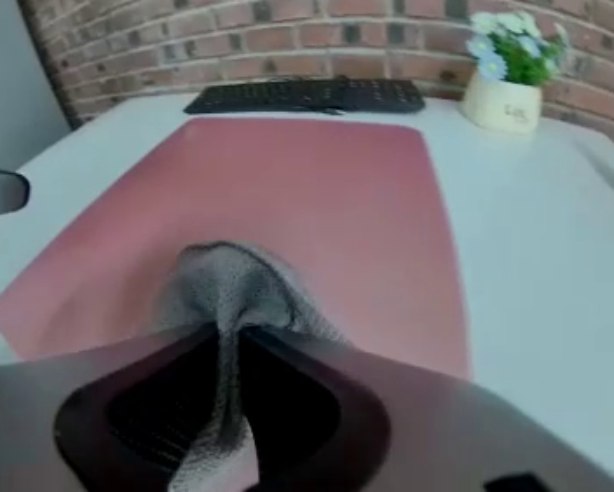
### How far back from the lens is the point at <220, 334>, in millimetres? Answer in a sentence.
The camera sees the point at <220, 334> at a depth of 105 mm.

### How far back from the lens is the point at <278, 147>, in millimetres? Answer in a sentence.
The camera sees the point at <278, 147> at a depth of 338 mm.

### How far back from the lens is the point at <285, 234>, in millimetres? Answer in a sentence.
The camera sees the point at <285, 234> at a depth of 239 mm.

